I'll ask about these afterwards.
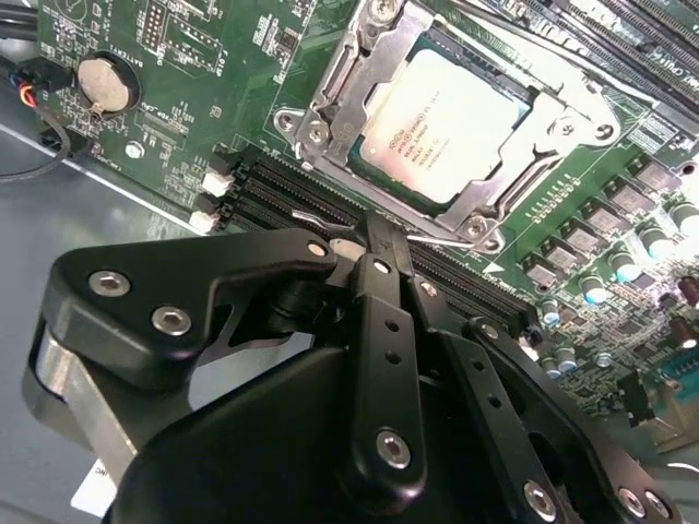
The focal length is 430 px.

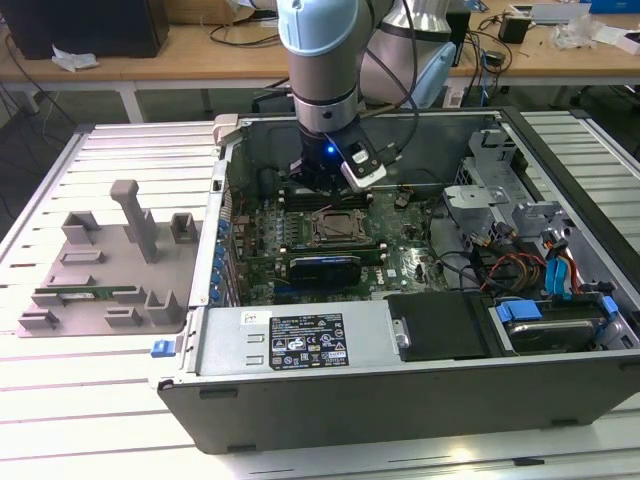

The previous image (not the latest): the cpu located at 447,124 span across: 4.5 cm
